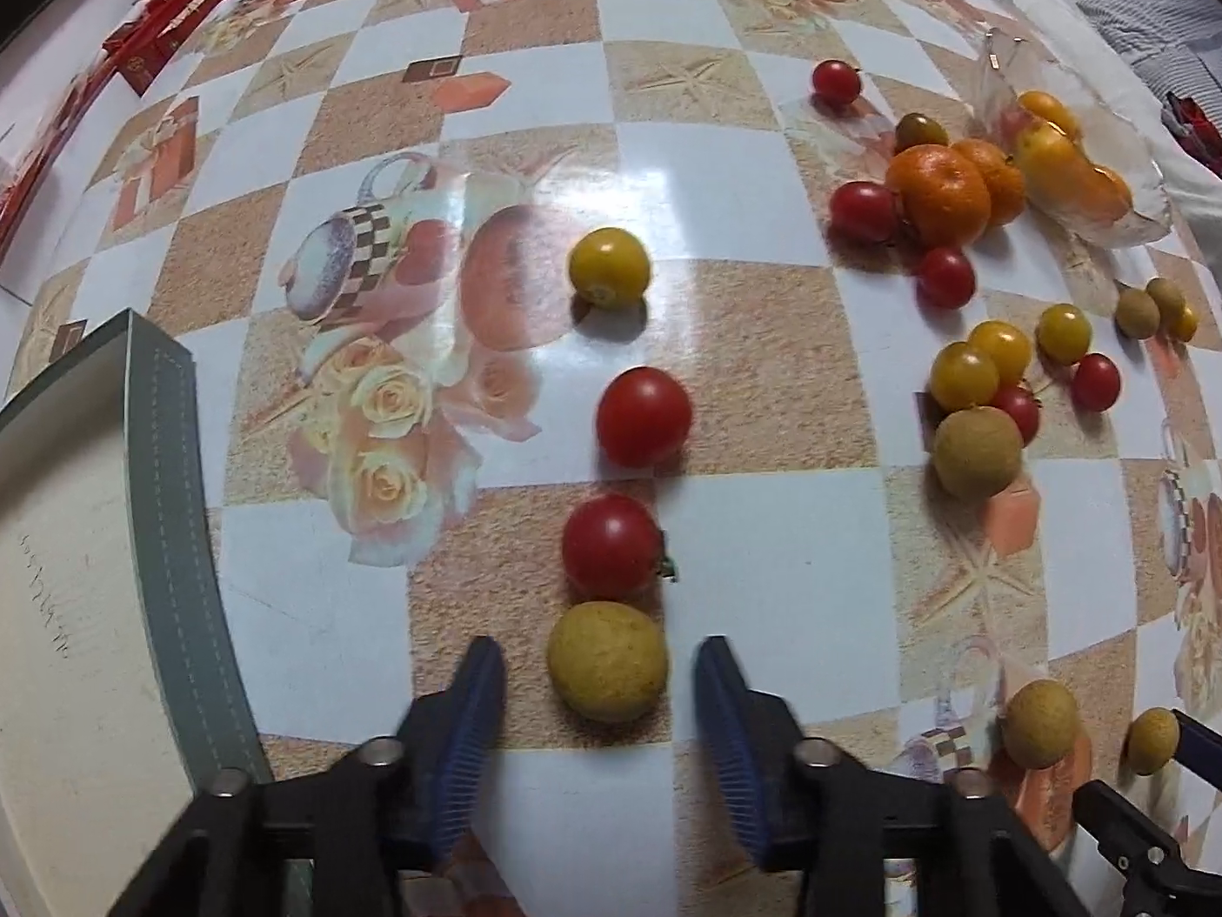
- Suppose the tan round fruit at (608, 657) stays put and the round yellow-brown fruit at (975, 453) gets nudged away from it. Seen from the camera, does the round yellow-brown fruit at (975, 453) slide left or right?
- right
- To carry the tan round fruit at (608, 657) over to the round yellow-brown fruit at (975, 453), should the arm head toward the right side of the frame?
- yes
